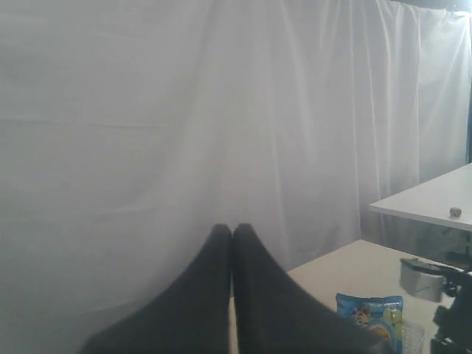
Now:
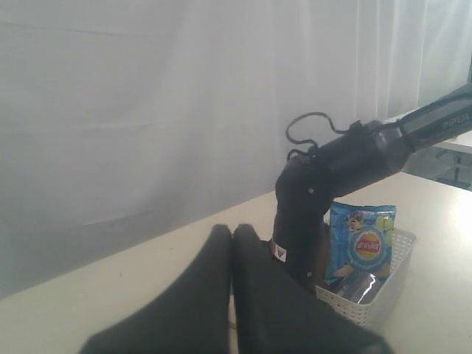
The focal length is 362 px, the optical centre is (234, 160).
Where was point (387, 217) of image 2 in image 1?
[394, 309]
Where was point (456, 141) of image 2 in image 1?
[458, 219]
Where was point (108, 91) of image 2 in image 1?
[120, 178]
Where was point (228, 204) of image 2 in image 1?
hidden
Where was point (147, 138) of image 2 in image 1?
[155, 221]
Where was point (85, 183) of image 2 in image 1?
[92, 268]
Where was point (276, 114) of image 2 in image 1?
[280, 194]
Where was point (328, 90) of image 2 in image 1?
[329, 170]
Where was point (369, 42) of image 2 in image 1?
[365, 125]
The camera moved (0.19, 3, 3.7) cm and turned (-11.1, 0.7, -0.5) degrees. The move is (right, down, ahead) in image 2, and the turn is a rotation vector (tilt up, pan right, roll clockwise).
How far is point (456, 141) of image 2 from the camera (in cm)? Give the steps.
Match in image 1: (458, 219)
Lens distortion: small
Without the rotation = (458, 219) rotated by (11.1, -0.7, 0.5) degrees = (449, 150)
Shift in y = 150 - 141 = 9 px, too small to triangulate
Depth by eye: about 126.3 cm
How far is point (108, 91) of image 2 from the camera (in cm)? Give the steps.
Match in image 1: (120, 178)
Lens distortion: small
Without the rotation = (120, 178) rotated by (11.1, -0.7, 0.5) degrees = (114, 106)
Shift in y = 106 - 91 = 15 px
Pixels from centre = 106 - 160 = -54 px
Depth = (focal length * move down - pixels from centre * move ahead) / shift = (362 * 3 - (-54) * 3.7) / 15 = (1086 - (-199.8)) / 15 = 1285.8 / 15 = 85.7 cm
